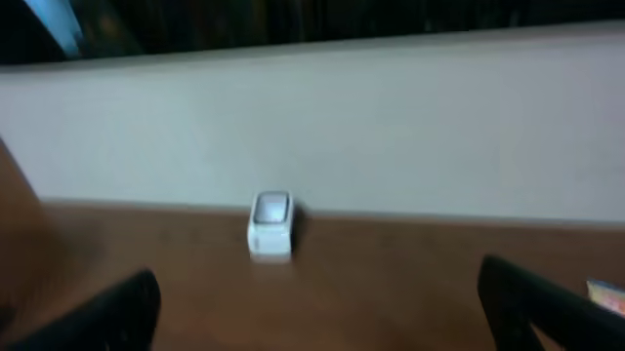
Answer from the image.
[request] how much further back is the spot at (407, 235) compared to the spot at (306, 310)
[A] 63 millimeters
[B] 140 millimeters
[C] 93 millimeters
[D] 42 millimeters
[reply] B
[request] what is distance of the spot at (257, 237) to the camera
[A] 363 millimeters
[B] 639 millimeters
[reply] B
[request] between the spot at (472, 273) and the spot at (150, 76) which is further from camera
[A] the spot at (472, 273)
[B] the spot at (150, 76)
[reply] B
[request] Guess how far the spot at (545, 254) is from the lens.
[A] 1801 millimeters
[B] 602 millimeters
[C] 1041 millimeters
[reply] B
[request] Estimate how far from the lens the spot at (217, 141) is.
[A] 1348 millimeters
[B] 2531 millimeters
[C] 718 millimeters
[D] 383 millimeters
[reply] C
[request] How far is the spot at (306, 310) away from the spot at (472, 273)?
[A] 150 millimeters
[B] 73 millimeters
[C] 312 millimeters
[D] 645 millimeters
[reply] C
